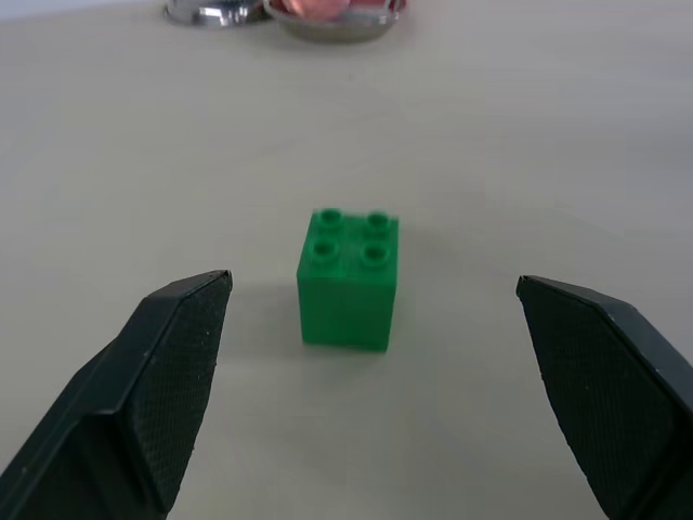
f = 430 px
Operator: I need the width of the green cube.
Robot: Just about 3.2 cm.
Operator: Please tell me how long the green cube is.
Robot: It's about 4.8 cm long.
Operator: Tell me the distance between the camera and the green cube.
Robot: The camera is 14.2 cm from the green cube.
